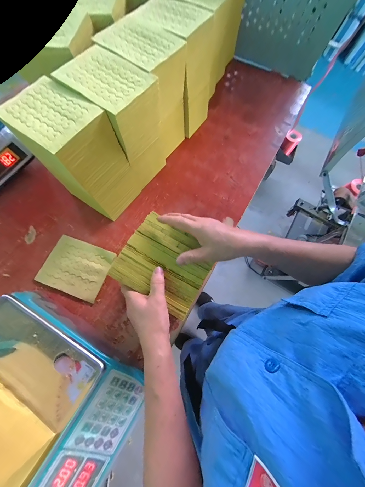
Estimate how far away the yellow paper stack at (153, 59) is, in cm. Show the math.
Edge pixels: (110, 25), (183, 139)
Physical size ≈ 34.5 cm
Size in pixels = sqrt((183 - 110)^2 + (139 - 25)^2) = 135 px
Focal length ≈ 180 px
Distance from the camera = focal length * physical size / size in pixels = 180 * 34.5 / 135 = 46.0 cm
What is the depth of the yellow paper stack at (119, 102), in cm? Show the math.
Edge pixels: (75, 57), (164, 166)
Physical size ≈ 34.6 cm
Size in pixels = sqrt((164 - 75)^2 + (166 - 57)^2) = 141 px
Distance from the camera = focal length * physical size / size in pixels = 180 * 34.6 / 141 = 44.2 cm
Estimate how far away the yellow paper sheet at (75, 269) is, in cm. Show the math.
Edge pixels: (47, 257), (104, 280)
Physical size ≈ 15.2 cm
Size in pixels = sqrt((104 - 47)^2 + (280 - 257)^2) = 61 px
Distance from the camera = focal length * physical size / size in pixels = 180 * 15.2 / 61 = 44.9 cm
